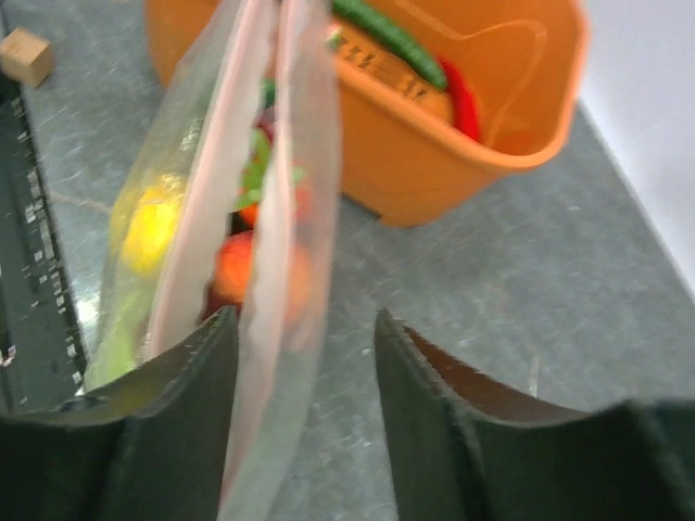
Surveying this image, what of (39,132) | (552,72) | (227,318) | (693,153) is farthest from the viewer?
(693,153)

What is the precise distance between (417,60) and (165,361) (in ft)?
1.734

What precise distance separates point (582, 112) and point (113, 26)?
0.624 meters

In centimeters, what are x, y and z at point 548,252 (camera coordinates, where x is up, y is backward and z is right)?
(0.9, -57.0, 23.6)

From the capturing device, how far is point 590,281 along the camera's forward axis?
580 mm

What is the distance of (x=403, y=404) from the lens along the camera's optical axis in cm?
10.2

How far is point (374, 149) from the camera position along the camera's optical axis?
0.382 meters

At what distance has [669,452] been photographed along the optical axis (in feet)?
0.110

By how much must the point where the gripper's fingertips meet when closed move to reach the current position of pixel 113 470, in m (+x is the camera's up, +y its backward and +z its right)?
(-0.008, 0.096, -0.014)

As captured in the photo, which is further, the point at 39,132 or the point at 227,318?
the point at 39,132

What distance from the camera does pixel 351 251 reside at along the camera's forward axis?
467 mm

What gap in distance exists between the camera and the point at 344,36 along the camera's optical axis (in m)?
0.549

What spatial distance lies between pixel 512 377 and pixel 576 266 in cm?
17.9

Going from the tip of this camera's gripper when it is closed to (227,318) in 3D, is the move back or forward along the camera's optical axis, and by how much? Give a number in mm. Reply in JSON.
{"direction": "back", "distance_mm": 20}

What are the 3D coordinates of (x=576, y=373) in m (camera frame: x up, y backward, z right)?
(-0.122, -0.521, 0.244)

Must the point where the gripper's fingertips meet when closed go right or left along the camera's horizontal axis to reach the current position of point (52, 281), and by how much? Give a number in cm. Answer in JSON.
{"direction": "left", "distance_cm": 22.0}

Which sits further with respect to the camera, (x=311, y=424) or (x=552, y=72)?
(x=552, y=72)

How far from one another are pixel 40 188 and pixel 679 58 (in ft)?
2.439

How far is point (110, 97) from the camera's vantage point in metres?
0.427

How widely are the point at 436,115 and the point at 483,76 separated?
71 millimetres

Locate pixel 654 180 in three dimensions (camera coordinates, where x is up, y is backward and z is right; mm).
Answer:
(109, -674, 420)

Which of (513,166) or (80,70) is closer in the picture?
(513,166)

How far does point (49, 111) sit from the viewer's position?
401 millimetres

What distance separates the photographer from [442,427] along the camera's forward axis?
73 mm

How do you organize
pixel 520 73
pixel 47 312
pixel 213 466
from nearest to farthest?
pixel 213 466 → pixel 47 312 → pixel 520 73

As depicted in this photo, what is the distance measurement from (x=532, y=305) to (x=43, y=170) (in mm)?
502

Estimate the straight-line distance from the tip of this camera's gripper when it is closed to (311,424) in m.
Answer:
0.272
